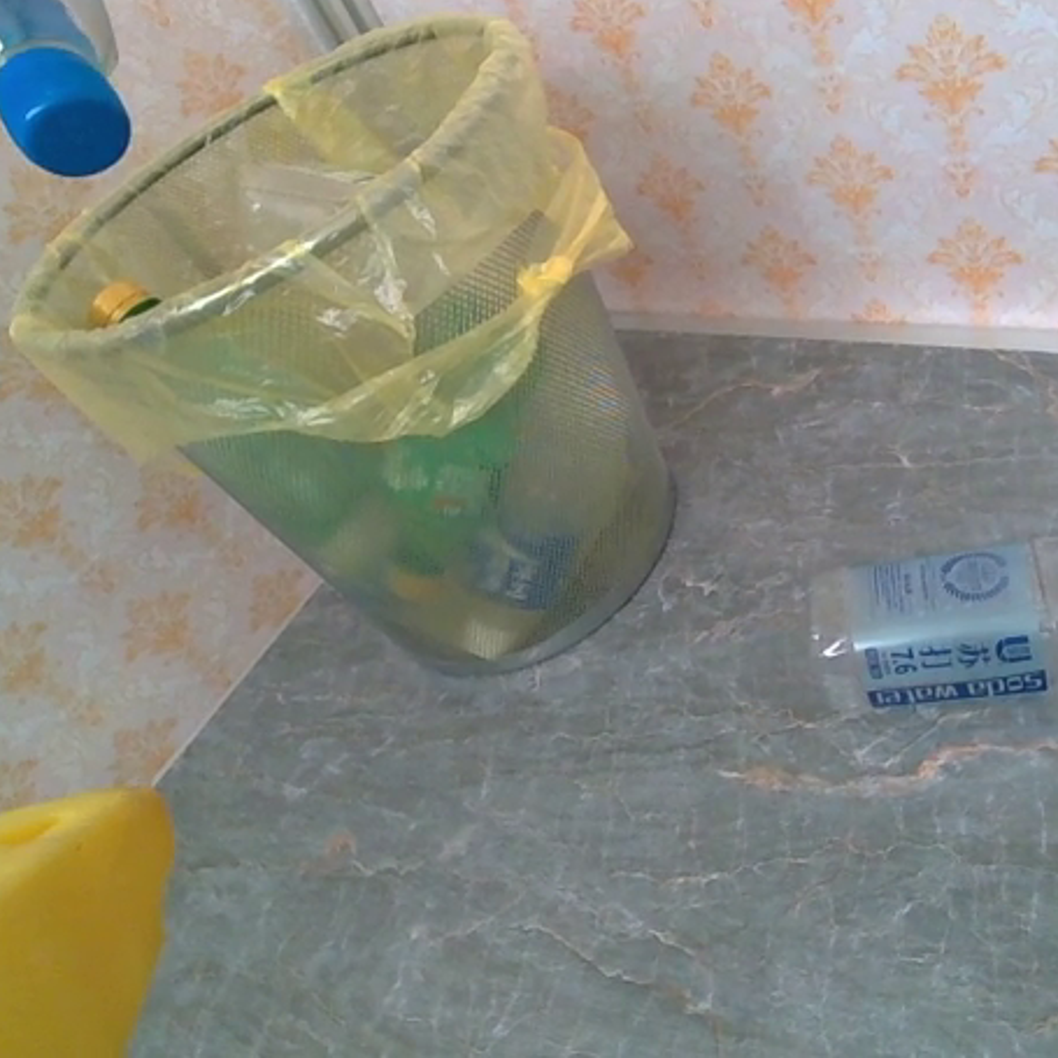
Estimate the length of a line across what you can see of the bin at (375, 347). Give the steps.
Actual size ≈ 36.1 cm
Opposite edges: (222, 122), (577, 640)
Apparent size = √((577 - 222)² + (640 - 122)²) = 628 px
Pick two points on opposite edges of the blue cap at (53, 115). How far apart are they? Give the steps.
Actual size ≈ 3.0 cm
Opposite edges: (17, 140), (106, 81)
Apparent size = √((106 - 17)² + (140 - 81)²) = 107 px
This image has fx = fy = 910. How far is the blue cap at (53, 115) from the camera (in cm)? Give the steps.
Distance from the camera = focal length · actual size / apparent size = 910 · 3.0 / 107 = 25.5 cm
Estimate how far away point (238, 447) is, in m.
0.40
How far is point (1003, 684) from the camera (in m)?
0.39
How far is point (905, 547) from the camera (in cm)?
48.8
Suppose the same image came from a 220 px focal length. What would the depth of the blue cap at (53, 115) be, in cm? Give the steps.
Distance from the camera = focal length · actual size / apparent size = 220 · 3.0 / 107 = 6.2 cm
